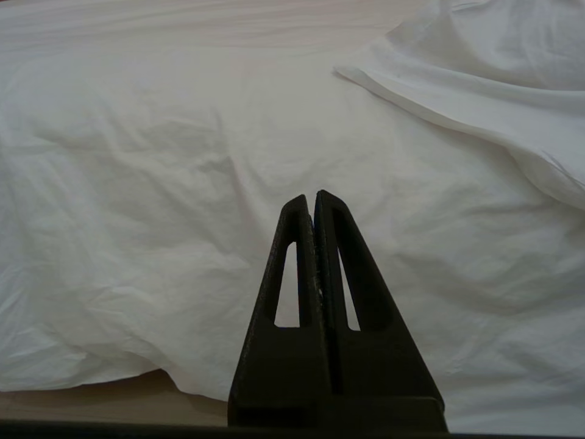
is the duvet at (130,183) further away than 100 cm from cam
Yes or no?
No.
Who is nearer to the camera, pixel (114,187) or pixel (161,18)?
Pixel (114,187) is closer.
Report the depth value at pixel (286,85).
Its depth is about 45 cm.
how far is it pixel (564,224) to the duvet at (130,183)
Straight line: 46 cm.
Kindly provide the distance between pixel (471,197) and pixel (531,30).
Close to 17 cm.
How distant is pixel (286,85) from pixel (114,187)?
Approximately 23 cm.
